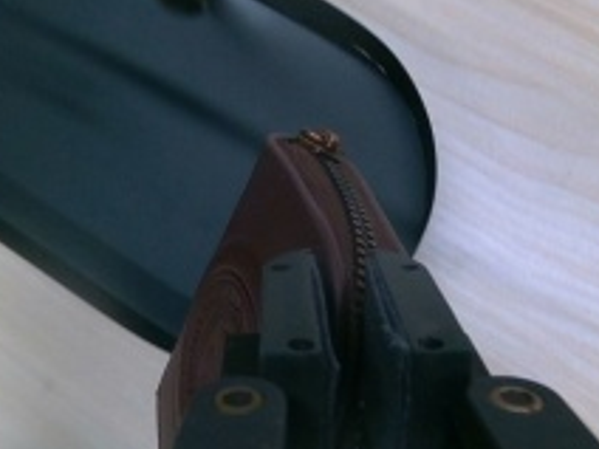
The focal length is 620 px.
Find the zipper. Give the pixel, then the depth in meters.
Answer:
[351, 224], 0.134 meters

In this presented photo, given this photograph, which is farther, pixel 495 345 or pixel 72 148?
pixel 72 148

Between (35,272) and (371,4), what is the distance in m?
0.195

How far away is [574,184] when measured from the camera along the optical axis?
0.835ft

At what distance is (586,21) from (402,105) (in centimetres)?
8.3

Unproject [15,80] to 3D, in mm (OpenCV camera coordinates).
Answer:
(-136, -68, 294)

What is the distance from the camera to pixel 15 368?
0.278 meters

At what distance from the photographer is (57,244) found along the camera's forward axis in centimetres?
28.1

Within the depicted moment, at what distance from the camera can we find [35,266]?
28.1cm

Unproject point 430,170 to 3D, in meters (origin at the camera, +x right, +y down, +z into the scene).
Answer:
(0.054, -0.022, 0.258)

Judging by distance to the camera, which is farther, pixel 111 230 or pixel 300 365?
pixel 111 230

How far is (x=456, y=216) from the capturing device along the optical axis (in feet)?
0.851

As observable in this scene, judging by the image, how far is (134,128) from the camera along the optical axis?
0.281 m

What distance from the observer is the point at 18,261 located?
0.284m

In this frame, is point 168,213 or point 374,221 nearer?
point 374,221

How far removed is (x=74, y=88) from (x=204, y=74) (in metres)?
0.063

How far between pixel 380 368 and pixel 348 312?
0.025 meters

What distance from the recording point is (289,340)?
0.081 metres
